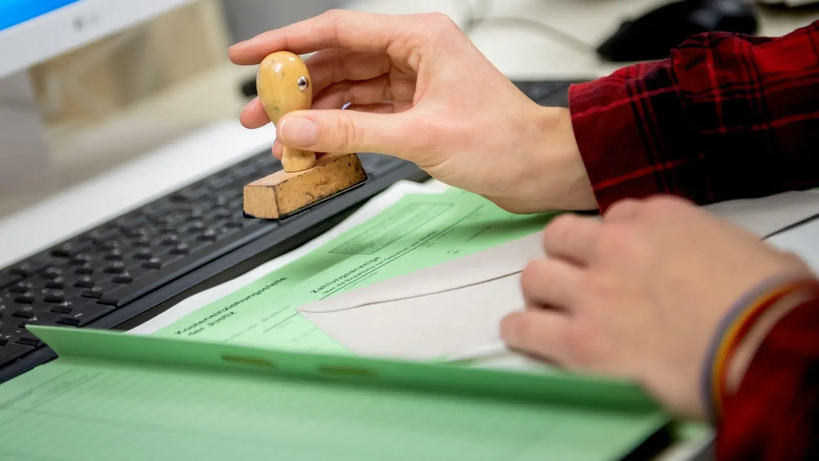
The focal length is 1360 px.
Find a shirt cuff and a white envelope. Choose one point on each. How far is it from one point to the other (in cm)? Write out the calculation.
Shirt cuff: at (631, 132), depth ≈ 75.1 cm
White envelope: at (431, 306), depth ≈ 66.8 cm
Offset in the image plane ≈ 14.5 cm
Depth offset = 75.1 - 66.8 = 8.3 cm
Total distance = sqrt(offset in the image plane^2 + depth offset^2) = sqrt(14.5^2 + 8.3^2) = 16.7 cm
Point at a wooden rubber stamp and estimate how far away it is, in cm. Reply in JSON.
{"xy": [295, 163], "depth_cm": 75.3}
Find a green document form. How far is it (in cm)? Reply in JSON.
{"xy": [353, 269], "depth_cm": 73.8}
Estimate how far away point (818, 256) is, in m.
0.648
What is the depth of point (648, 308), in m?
0.573
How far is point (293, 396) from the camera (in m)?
0.612
